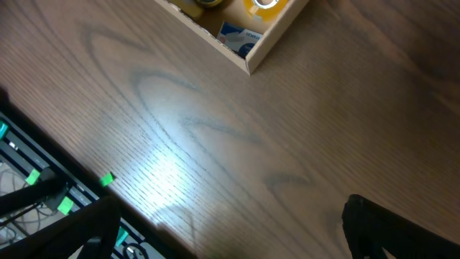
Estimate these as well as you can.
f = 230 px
Ignoring sideways offset, the yellow tape roll at [264, 13] is ahead of the fingertips along the gripper's pointing direction by 24.1 centimetres.
Looking through the wrist camera, the vertical separation between the gripper's forward line and the yellow tape roll at [264, 13] is 8.1 centimetres up.
The horizontal offset in the image from the tool tip to the yellow tape roll at [264, 13] is 4.2 centimetres to the right.
